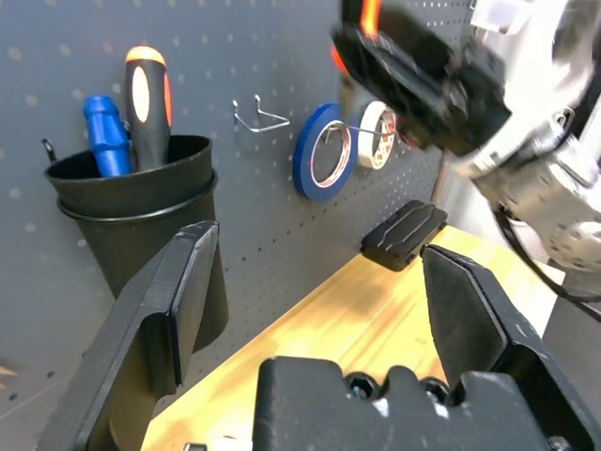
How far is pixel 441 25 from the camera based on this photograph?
0.571m

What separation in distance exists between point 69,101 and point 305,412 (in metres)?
0.247

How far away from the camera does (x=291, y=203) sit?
42.5cm

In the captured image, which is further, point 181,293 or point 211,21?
point 211,21

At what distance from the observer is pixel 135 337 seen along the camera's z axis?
7.5 cm

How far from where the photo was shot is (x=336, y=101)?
429 millimetres

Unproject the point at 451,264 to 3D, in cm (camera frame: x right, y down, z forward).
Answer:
(4.4, 1.0, 10.5)

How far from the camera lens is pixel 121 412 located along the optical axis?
0.228 feet

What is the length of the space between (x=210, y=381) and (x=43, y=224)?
285 mm

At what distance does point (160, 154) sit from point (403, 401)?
0.208 m

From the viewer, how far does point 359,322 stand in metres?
0.523

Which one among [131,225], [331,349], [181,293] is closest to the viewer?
[181,293]

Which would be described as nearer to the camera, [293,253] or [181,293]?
[181,293]

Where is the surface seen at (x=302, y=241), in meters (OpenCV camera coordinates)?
(0.007, 0.017, 0.469)

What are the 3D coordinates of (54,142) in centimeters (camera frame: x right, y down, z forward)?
(-15.0, -5.4, 23.0)

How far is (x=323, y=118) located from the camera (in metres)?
0.408

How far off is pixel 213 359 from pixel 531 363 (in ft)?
1.242

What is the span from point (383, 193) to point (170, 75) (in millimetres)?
403

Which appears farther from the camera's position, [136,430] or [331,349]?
[331,349]

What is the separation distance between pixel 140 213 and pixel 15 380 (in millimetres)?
178

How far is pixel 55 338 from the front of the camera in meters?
0.267

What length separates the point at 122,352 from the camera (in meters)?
0.071

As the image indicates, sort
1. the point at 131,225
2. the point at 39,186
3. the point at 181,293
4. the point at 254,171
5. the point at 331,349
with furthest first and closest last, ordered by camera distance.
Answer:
the point at 331,349, the point at 254,171, the point at 39,186, the point at 131,225, the point at 181,293
